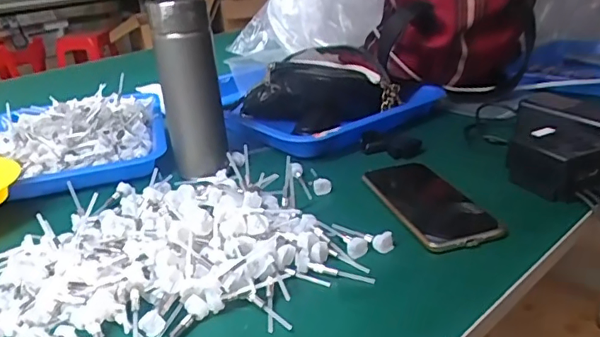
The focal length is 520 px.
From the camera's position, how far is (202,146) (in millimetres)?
619

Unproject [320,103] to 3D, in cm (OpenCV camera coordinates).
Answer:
(2.9, -8.9, 71.3)

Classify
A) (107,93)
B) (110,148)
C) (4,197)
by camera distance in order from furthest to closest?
1. (107,93)
2. (110,148)
3. (4,197)

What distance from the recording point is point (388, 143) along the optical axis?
2.139 feet

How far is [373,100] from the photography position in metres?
0.705

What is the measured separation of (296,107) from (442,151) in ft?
0.710

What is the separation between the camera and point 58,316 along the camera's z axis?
39.1 centimetres

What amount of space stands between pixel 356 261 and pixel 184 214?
158mm

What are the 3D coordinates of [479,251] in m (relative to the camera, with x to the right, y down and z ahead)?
(0.156, 0.072, 0.453)

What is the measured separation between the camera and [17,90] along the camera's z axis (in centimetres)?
81.9

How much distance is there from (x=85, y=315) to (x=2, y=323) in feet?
0.188

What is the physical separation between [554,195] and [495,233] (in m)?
0.096

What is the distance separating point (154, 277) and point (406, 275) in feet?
0.675

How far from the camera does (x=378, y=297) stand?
0.412 metres

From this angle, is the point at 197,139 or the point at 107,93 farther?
the point at 107,93

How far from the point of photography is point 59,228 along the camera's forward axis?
537 millimetres

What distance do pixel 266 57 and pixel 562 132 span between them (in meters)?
0.669

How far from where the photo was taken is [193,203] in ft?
1.575

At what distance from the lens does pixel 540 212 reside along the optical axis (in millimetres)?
506

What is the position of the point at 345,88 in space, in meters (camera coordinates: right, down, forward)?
(0.061, -0.108, 0.700)

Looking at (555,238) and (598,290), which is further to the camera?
(598,290)

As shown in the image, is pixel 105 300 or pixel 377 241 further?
pixel 377 241

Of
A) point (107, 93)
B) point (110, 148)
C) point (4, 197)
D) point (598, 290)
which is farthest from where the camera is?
point (598, 290)
